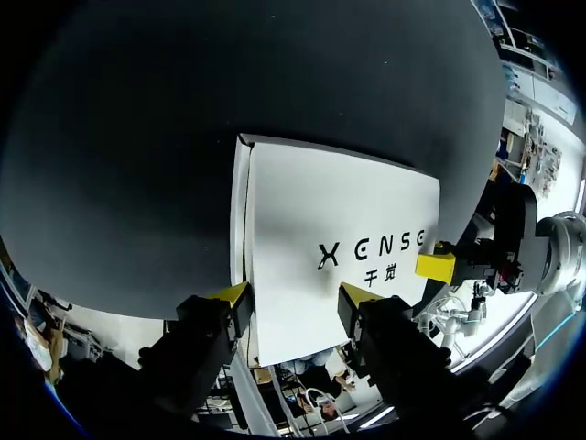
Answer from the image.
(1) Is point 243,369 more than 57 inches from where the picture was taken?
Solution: no
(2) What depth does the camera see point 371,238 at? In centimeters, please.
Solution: 12.7
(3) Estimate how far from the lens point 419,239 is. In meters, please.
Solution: 0.159
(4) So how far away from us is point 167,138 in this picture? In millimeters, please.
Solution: 100
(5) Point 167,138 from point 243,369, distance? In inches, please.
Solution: 37.4
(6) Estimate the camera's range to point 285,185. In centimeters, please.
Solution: 9.5
